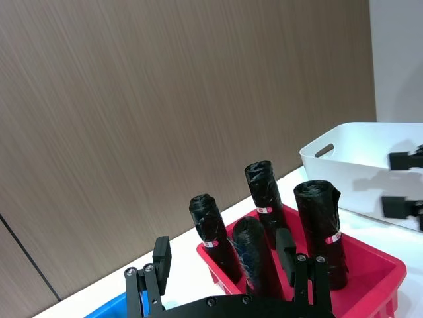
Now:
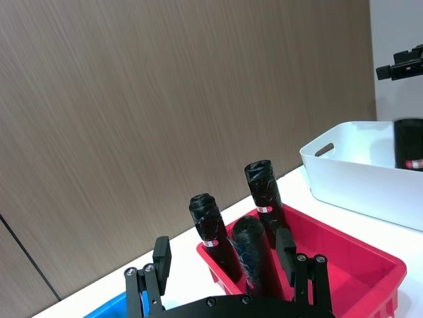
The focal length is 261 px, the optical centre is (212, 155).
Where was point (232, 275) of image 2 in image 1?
[232, 275]
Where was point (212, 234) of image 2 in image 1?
[212, 235]
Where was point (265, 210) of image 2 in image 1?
[265, 211]
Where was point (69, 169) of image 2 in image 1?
[69, 169]
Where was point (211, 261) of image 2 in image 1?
[211, 261]
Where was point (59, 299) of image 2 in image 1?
[59, 299]
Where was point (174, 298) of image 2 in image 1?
[174, 298]
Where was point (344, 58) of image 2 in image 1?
[344, 59]
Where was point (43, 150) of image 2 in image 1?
[43, 150]
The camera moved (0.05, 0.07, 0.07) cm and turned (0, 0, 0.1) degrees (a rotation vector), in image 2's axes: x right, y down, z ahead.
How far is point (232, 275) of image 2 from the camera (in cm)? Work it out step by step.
Match in image 1: (232, 275)
Lens distortion: small
With the camera's turn undone = (232, 275) rotated by (0, 0, -0.1) degrees = (232, 275)
Parallax in x = 232 − 232 = 0 px, too small to triangulate
Estimated depth ≈ 42.2 cm
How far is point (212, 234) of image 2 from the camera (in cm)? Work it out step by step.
Match in image 1: (212, 235)
Lens distortion: small
With the camera's turn undone = (212, 235) rotated by (0, 0, -0.1) degrees = (212, 235)
Parallax in y = 235 − 234 = 1 px, too small to triangulate
Estimated depth ≈ 39.3 cm
